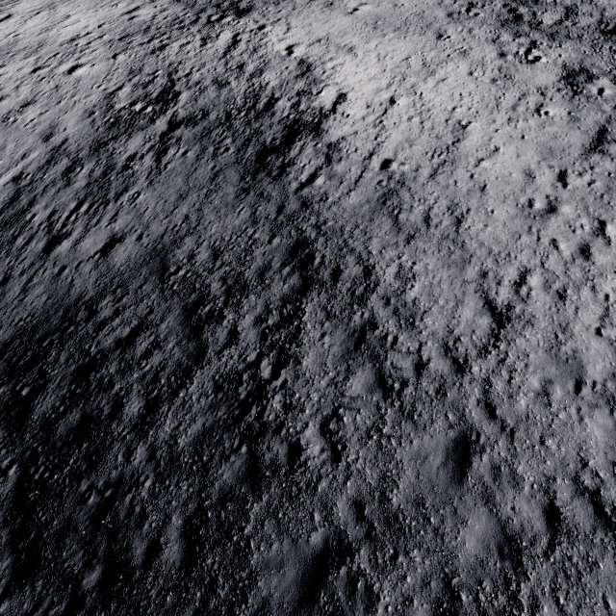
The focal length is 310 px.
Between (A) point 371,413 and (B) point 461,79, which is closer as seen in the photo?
(A) point 371,413

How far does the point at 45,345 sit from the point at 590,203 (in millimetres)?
20826

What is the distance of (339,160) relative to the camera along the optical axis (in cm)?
1396

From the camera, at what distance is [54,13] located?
2864cm

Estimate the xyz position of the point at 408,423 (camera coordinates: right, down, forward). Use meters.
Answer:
(2.62, 3.02, 8.03)

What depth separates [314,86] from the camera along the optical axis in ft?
58.6

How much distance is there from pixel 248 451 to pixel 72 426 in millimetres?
5907

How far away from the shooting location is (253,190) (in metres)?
13.6

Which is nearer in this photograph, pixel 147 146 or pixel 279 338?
pixel 279 338

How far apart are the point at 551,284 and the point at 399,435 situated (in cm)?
686

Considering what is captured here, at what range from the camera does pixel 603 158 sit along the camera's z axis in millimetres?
12844

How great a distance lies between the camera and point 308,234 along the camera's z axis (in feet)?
38.9

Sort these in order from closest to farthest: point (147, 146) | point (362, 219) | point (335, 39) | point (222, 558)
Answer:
point (222, 558) → point (362, 219) → point (147, 146) → point (335, 39)

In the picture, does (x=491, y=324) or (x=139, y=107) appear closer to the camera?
(x=491, y=324)

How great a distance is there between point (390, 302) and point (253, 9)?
30.3m

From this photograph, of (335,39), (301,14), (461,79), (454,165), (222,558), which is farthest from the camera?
(301,14)

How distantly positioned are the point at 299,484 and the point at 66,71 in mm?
30068

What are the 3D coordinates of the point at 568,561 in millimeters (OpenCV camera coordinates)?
(5326, 5188, 6301)

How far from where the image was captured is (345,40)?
2117 cm

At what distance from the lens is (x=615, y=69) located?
55.1ft

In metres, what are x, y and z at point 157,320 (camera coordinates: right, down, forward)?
(-5.34, 0.43, 10.91)

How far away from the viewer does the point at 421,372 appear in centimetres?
865

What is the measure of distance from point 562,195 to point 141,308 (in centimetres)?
1644
